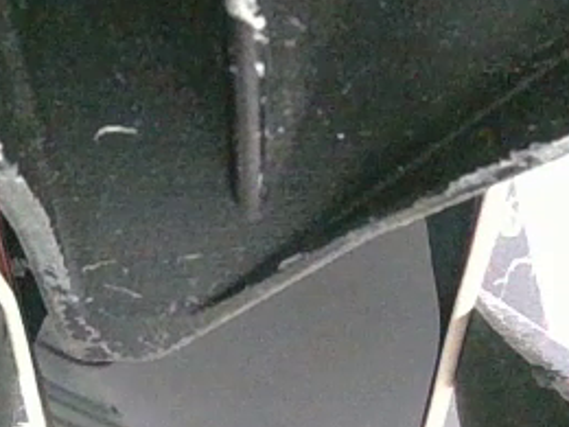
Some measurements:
Looking through the camera, point [346, 125] is about seven centimetres away.
The direct distance between point [60, 279] and point [410, 250] works out to six centimetres.
The photo places point [340, 5] at a depth of six centimetres.
The distance separating point [340, 5] and point [108, 314] is roughly five centimetres.
The depth at point [108, 314] is ten centimetres.
Taking point [44, 259] as the reference, point [543, 349] is farther away by two centimetres.
